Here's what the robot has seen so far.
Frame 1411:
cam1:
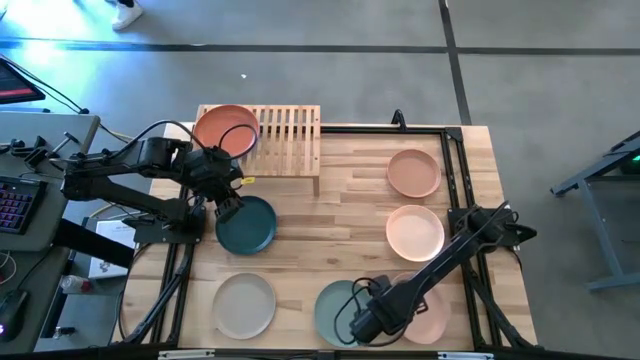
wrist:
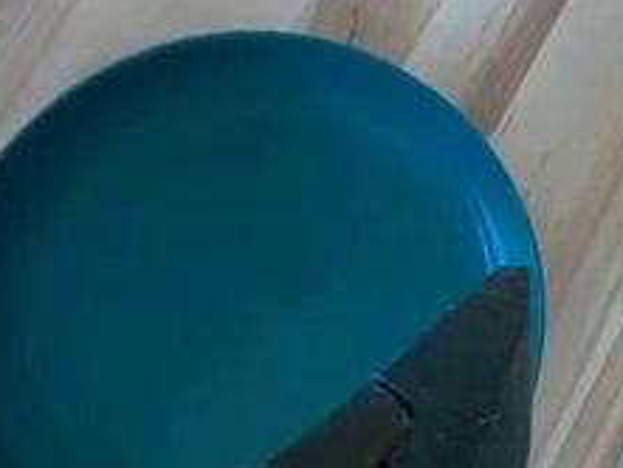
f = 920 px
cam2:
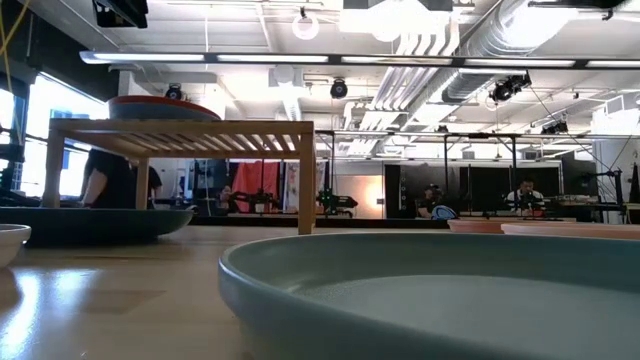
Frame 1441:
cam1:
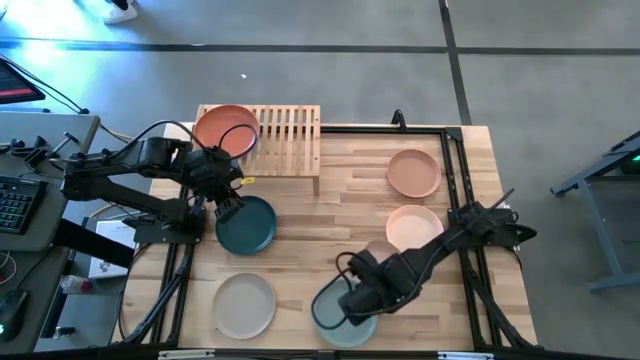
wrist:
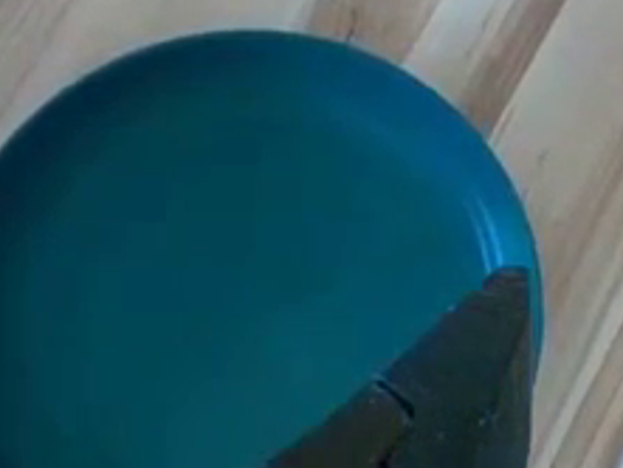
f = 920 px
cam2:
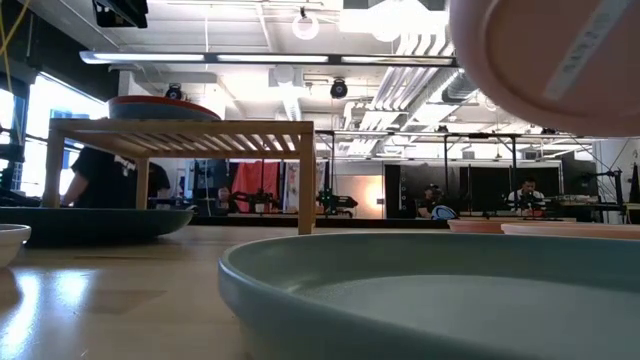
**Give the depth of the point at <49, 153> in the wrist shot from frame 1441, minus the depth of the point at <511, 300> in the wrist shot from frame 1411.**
9.1 inches

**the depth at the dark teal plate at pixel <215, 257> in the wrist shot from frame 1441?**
About 13.6 inches

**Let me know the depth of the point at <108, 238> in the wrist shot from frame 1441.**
About 13.3 inches

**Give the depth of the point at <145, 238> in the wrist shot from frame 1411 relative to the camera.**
About 13.4 inches

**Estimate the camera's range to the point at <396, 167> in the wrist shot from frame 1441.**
About 13.6 inches

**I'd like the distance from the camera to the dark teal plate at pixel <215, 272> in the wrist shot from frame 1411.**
About 13.6 inches

